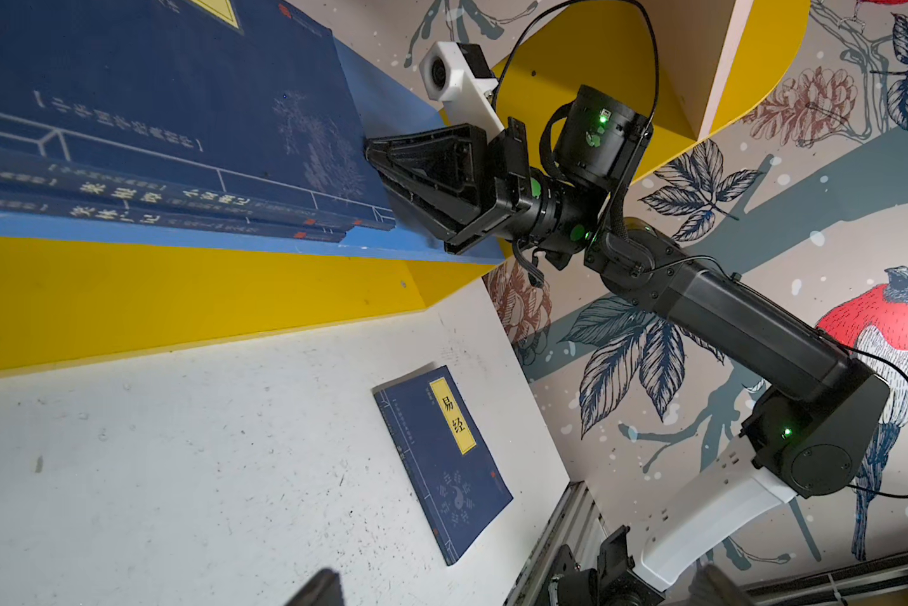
**Question:** Length of the navy book at 460,488 (longest side)?
**Answer:** 0.185 metres

**Question:** Straight-line distance, the yellow label at 452,411 to the navy book at 460,488?
**Answer:** 0.089 metres

